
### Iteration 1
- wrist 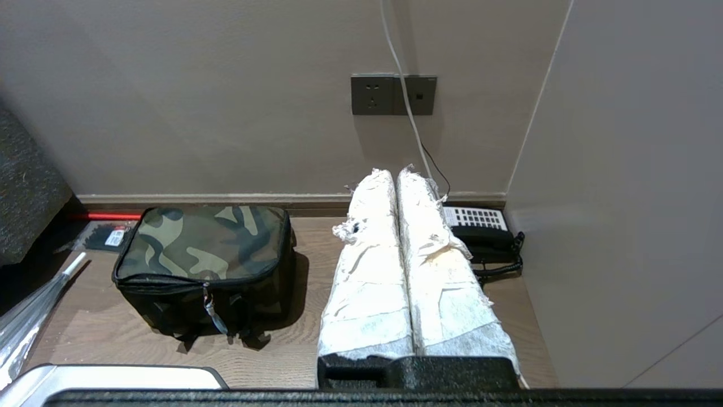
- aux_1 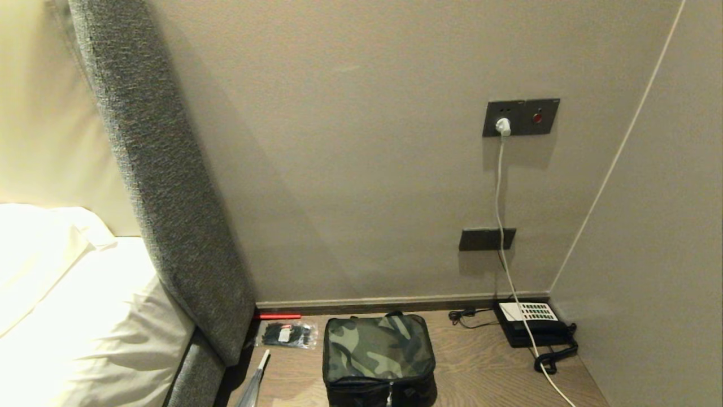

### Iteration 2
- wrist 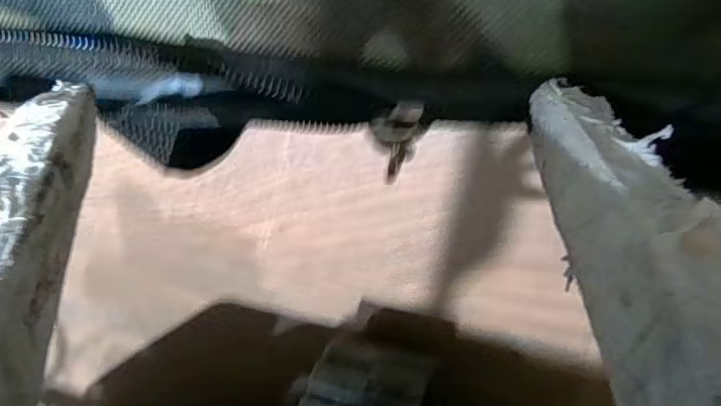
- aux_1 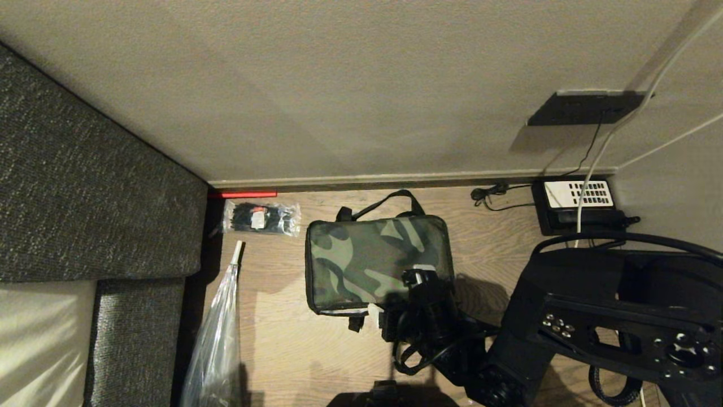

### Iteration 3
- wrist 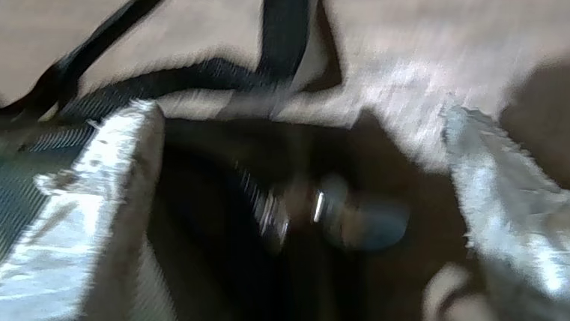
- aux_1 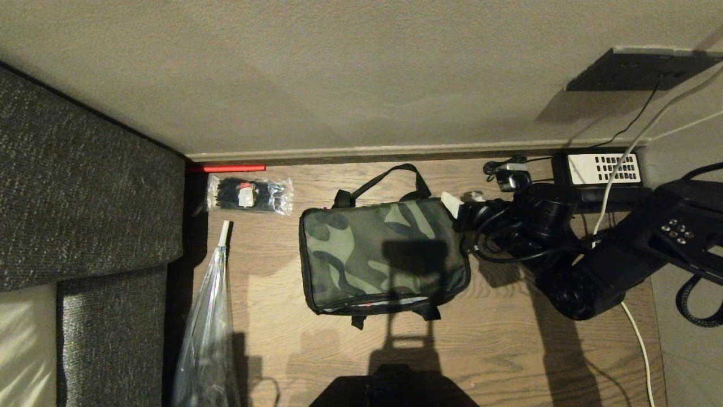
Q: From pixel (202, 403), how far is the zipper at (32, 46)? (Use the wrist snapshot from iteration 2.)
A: Close to 37.1 cm.
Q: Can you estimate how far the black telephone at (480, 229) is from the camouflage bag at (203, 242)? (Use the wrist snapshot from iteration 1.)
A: Close to 62.8 cm.
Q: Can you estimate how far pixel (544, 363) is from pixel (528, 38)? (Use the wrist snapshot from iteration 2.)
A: ~27.4 cm
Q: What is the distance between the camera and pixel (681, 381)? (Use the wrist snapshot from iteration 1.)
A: About 42.3 cm.
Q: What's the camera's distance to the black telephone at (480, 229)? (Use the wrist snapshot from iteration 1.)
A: 88.9 cm from the camera.
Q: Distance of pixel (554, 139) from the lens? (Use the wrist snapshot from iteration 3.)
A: The camera is 24.8 cm from pixel (554, 139).
